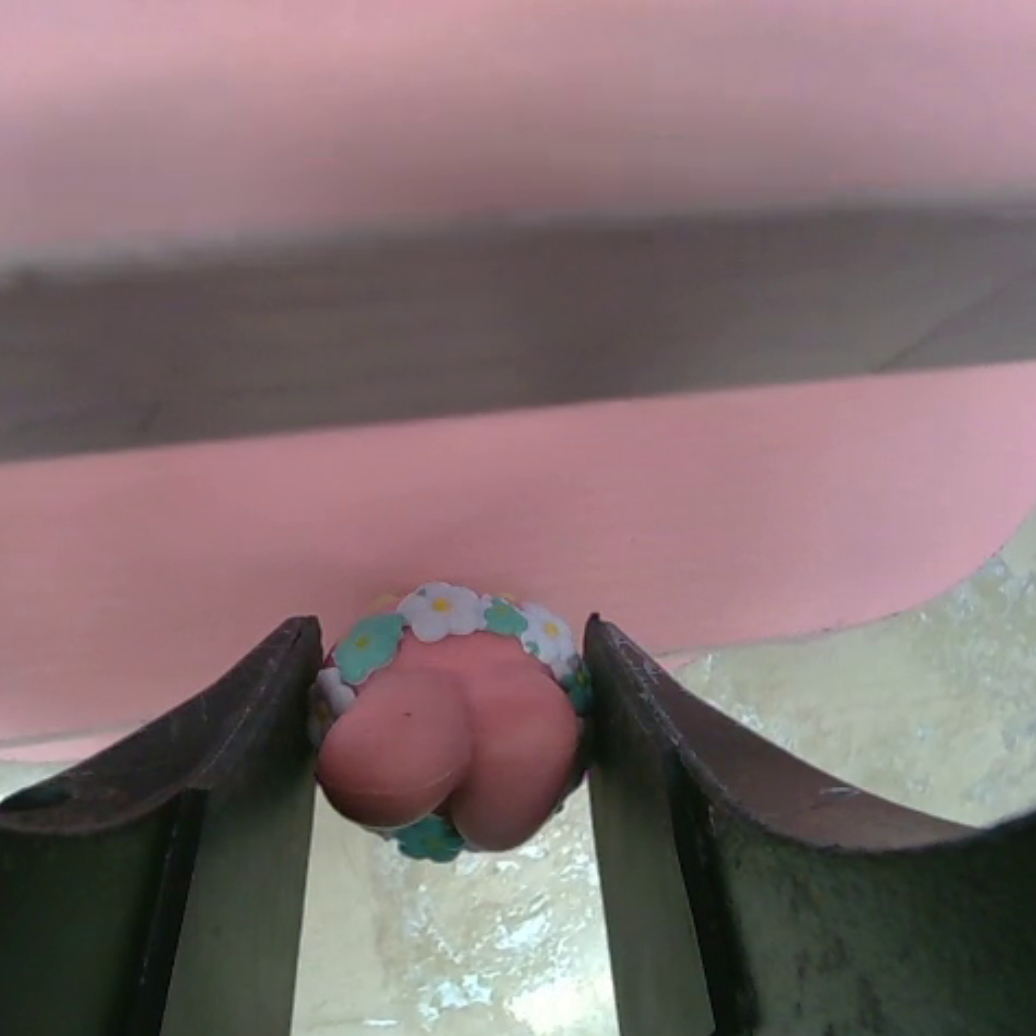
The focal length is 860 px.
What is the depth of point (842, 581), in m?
0.198
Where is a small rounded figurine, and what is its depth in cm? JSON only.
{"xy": [452, 699], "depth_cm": 11.3}
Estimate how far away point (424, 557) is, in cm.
18.8
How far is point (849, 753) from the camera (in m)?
0.388
